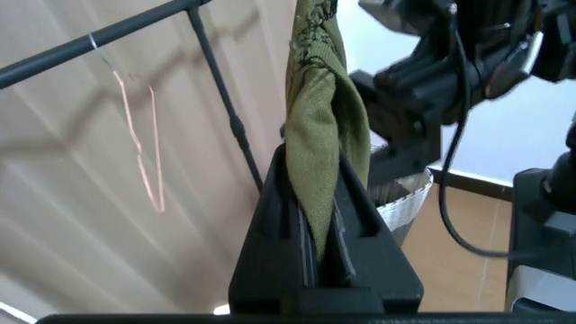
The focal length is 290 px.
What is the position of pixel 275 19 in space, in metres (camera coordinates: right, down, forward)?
(-0.038, -0.591, 1.197)

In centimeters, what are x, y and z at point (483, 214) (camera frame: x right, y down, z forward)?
(94.6, 24.5, 138.1)

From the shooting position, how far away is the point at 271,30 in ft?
3.913

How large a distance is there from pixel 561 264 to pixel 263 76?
41.86 inches

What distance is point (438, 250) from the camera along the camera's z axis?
127.9 centimetres

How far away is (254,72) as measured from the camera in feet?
3.825

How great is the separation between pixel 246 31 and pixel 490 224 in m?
1.356

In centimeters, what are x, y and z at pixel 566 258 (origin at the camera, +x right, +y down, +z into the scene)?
(40.7, 13.8, 42.0)

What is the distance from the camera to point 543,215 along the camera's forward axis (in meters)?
0.476

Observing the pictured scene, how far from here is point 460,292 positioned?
1.128 metres

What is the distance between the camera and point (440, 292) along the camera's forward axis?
114.1 centimetres

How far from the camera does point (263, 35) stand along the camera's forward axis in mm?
1162

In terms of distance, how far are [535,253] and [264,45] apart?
1.067m

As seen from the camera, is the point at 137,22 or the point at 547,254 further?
the point at 137,22

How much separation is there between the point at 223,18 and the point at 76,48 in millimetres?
527

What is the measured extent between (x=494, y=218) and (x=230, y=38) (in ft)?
4.598

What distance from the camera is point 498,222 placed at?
4.378 feet

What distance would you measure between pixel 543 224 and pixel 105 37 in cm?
89.2

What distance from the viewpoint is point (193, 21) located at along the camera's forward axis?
2.515 feet
